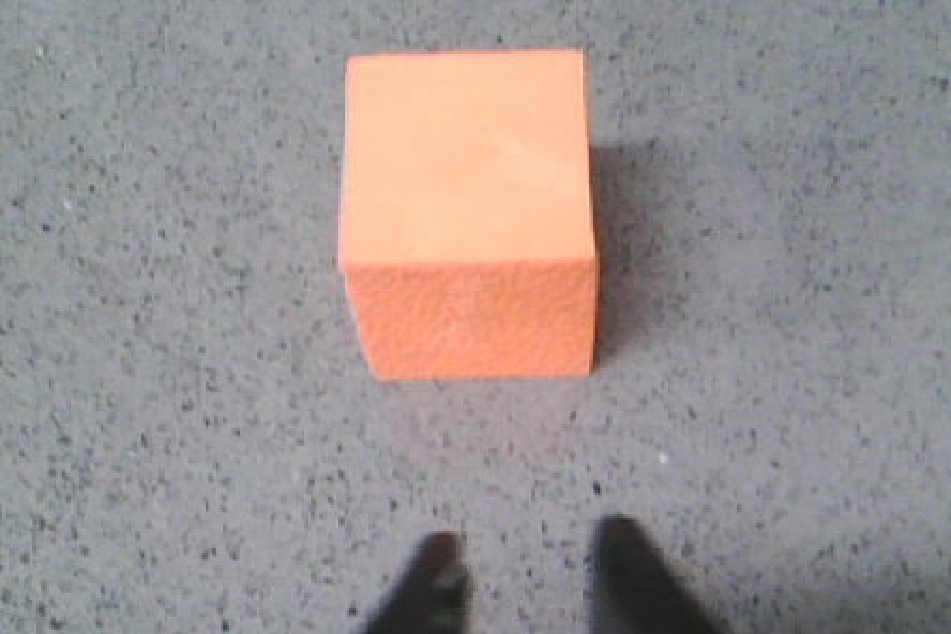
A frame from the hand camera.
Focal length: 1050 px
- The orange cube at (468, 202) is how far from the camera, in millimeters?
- Roughly 242 millimeters.
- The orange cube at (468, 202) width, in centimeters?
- Roughly 5.7 centimeters.
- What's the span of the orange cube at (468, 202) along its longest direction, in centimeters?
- Roughly 8.3 centimeters.
